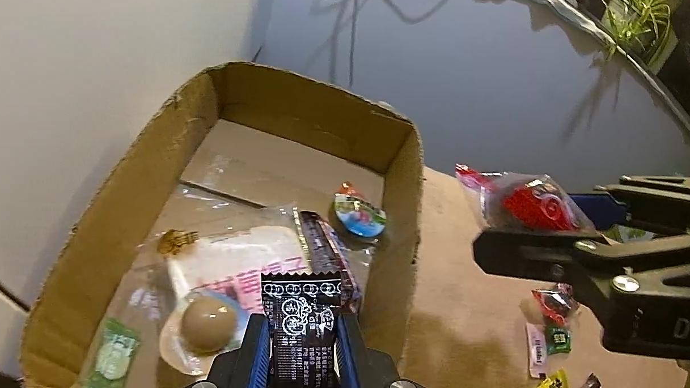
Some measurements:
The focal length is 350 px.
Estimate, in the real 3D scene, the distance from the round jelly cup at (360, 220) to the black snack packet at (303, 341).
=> They're about 13.7 cm apart.
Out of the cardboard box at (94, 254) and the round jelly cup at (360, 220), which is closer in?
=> The cardboard box, by the look of it.
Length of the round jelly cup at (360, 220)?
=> close to 4.2 cm
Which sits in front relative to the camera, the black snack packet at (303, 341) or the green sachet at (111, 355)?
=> It looks like the black snack packet is nearer.
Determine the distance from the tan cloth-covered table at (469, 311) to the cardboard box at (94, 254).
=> Looks like 26.1 cm.
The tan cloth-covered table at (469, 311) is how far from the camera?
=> I'd estimate 24.5 cm.
